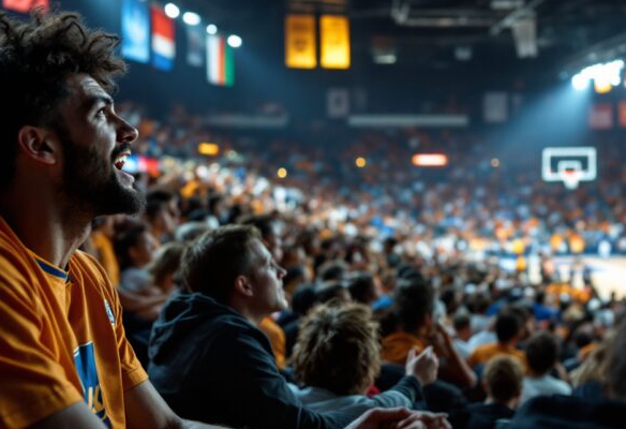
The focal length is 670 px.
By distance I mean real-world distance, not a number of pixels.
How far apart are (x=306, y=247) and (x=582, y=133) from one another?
2413 cm

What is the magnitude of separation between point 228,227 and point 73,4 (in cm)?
1555

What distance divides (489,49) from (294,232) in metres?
19.9

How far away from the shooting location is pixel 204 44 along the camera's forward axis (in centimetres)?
1854

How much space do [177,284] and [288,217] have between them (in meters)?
9.75

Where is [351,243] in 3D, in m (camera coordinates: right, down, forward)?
(0.64, 0.50, 11.24)

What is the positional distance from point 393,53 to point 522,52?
1001cm

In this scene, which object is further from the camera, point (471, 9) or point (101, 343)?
point (471, 9)

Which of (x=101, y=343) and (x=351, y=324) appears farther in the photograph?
(x=351, y=324)

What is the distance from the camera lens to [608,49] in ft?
65.1

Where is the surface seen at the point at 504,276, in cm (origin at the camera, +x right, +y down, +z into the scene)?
(471, 152, 1657)

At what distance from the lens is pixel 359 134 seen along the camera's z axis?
29.6 m

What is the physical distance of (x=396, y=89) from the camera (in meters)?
28.7

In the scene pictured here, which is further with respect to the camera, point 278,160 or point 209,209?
point 278,160

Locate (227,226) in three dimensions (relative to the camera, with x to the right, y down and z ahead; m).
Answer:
(-0.35, 0.05, 2.74)

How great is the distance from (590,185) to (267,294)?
2898cm

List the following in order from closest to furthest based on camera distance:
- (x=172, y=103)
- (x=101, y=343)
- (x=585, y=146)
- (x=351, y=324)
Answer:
1. (x=101, y=343)
2. (x=351, y=324)
3. (x=172, y=103)
4. (x=585, y=146)

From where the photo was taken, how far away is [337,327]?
255 cm

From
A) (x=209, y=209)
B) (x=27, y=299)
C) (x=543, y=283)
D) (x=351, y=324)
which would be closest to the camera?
(x=27, y=299)

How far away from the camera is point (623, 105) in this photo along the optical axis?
94.8 feet

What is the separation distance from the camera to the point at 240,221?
5331mm

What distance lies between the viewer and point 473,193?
92.4 feet

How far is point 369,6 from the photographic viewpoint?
2206 centimetres
